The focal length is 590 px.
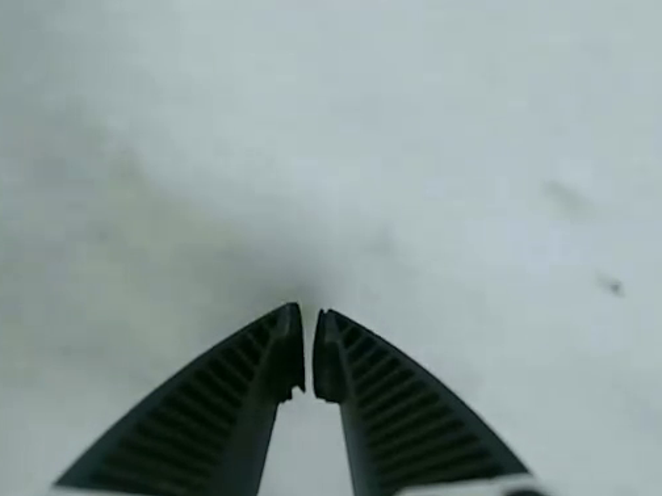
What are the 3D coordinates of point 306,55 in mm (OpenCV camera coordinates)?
(-4, -35, 106)

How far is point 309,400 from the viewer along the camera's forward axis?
151 millimetres

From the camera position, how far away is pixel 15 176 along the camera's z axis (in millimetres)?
118

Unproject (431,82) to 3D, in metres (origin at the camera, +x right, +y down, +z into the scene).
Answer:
(0.018, -0.030, 0.108)

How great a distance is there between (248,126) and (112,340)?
0.064 metres

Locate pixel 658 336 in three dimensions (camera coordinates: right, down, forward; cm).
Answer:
(7.3, 2.0, 13.7)

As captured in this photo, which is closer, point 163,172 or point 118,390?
point 163,172

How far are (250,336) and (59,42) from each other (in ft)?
0.211

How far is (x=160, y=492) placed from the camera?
0.082m

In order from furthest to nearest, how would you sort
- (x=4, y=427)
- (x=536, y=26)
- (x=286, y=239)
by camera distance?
1. (x=4, y=427)
2. (x=286, y=239)
3. (x=536, y=26)

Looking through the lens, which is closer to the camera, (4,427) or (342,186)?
(342,186)

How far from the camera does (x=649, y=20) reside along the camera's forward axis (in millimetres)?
102

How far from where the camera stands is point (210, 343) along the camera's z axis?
0.460 feet

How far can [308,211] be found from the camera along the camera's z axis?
4.81 inches

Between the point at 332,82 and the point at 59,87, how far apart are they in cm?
5.1

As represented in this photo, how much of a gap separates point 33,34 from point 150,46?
21mm

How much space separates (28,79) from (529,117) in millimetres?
93

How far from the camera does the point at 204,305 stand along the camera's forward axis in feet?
0.442

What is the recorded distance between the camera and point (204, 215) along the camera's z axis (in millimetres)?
123

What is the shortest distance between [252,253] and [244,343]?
0.070 feet

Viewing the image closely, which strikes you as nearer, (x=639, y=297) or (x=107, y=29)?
(x=107, y=29)

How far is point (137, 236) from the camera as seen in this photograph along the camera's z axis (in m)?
0.125

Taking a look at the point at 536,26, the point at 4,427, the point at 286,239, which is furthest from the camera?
the point at 4,427
